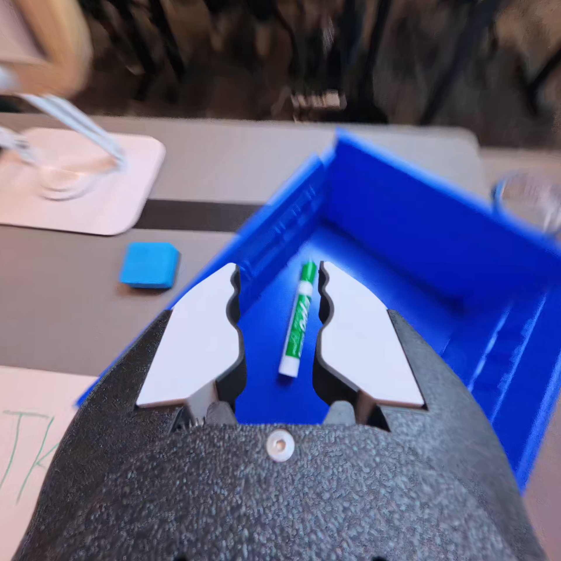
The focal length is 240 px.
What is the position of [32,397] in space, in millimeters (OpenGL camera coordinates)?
(-242, -114, -230)

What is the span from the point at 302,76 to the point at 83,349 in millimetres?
1807

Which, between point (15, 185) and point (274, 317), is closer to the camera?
point (274, 317)

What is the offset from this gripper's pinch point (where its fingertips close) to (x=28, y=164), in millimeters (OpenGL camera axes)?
(-357, 157, -190)

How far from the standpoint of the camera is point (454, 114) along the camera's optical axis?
1.40 meters

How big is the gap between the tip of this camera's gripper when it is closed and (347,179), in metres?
0.14

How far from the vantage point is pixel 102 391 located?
64 millimetres

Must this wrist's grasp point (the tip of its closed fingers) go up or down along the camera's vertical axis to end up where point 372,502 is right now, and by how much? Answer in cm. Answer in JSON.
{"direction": "down", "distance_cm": 4.8}

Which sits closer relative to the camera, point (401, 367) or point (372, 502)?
point (372, 502)

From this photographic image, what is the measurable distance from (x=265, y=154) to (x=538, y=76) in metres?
2.16

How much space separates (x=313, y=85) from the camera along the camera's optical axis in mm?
1426

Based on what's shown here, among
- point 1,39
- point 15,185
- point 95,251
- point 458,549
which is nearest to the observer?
point 458,549

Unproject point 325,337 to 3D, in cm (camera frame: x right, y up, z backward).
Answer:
(1.5, -1.9, -8.0)

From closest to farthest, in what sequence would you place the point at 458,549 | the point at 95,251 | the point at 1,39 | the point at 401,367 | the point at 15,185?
the point at 458,549
the point at 401,367
the point at 1,39
the point at 95,251
the point at 15,185

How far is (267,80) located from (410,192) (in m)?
1.80

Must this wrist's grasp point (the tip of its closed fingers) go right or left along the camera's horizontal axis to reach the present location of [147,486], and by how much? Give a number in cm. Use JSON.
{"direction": "left", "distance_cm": 2.4}

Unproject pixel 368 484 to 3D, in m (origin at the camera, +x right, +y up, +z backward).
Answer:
(0.017, -0.038, -0.044)

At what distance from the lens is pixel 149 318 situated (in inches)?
10.16

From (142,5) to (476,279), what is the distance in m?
2.84

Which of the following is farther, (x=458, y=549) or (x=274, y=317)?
(x=274, y=317)

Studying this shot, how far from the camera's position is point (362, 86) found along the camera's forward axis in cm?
117.7

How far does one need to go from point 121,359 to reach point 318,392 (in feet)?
0.21

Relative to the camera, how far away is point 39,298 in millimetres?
268

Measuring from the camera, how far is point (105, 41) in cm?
171.2

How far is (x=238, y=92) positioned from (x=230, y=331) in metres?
1.87

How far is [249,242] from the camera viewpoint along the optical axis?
18.2 centimetres

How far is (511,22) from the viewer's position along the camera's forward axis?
1703 mm
